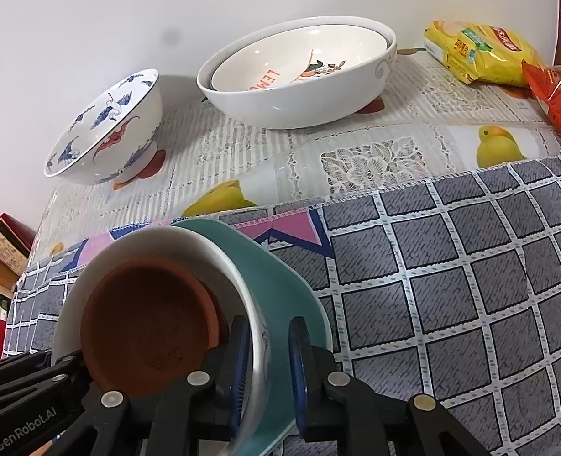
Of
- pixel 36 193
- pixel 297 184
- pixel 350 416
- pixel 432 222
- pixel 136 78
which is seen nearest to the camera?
pixel 350 416

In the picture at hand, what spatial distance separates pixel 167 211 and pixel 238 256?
13.2 centimetres

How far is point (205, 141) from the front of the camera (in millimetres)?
287

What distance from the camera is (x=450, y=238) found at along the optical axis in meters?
0.156

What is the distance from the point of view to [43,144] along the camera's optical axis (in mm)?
362

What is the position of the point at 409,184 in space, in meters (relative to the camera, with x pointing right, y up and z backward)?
(0.092, 0.032, -0.185)

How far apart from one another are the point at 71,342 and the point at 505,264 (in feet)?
0.856

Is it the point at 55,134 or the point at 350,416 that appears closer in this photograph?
the point at 350,416

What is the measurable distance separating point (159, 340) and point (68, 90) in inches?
16.73

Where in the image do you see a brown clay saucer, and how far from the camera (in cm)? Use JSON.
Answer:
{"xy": [146, 322], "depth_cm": 12.5}

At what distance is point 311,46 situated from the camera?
0.952 ft

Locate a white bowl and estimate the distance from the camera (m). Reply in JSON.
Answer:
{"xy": [155, 240], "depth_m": 0.131}

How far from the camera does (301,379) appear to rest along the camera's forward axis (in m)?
0.078

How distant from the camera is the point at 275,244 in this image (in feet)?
0.620

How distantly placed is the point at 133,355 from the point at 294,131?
8.86 inches

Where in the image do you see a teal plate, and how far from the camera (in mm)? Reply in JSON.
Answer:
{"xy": [288, 281], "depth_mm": 135}

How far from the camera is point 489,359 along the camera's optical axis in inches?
4.34

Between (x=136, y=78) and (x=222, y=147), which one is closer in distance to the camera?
(x=222, y=147)

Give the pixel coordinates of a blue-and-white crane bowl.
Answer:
(105, 126)

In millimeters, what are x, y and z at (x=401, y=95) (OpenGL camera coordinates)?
(125, 139, -249)

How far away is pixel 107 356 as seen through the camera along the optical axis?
107 millimetres
